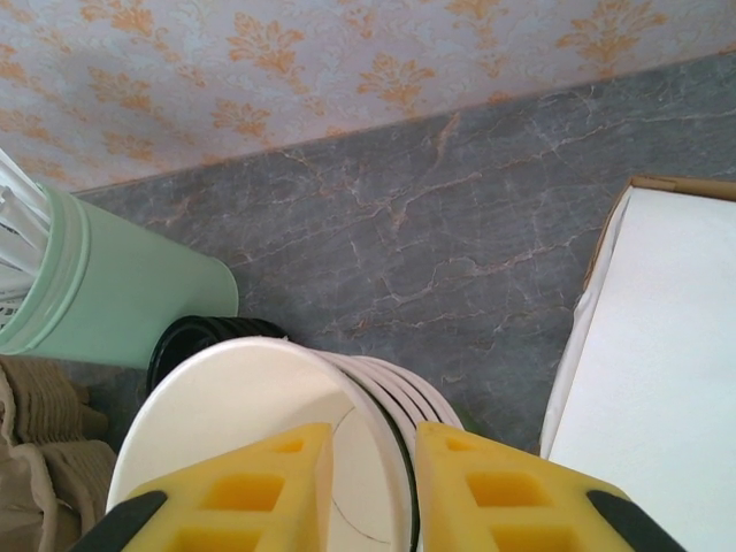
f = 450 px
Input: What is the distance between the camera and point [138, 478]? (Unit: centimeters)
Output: About 12.9 centimeters from the camera.
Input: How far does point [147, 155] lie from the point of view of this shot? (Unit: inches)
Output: Approximately 18.1 inches.
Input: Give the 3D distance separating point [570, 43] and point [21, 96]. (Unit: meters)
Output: Looks like 0.439 meters.
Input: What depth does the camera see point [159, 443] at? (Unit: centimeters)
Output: Around 13.3 centimeters.
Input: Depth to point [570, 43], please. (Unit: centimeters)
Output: The camera is 28.6 centimeters from point [570, 43].
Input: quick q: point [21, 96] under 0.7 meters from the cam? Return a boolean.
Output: True
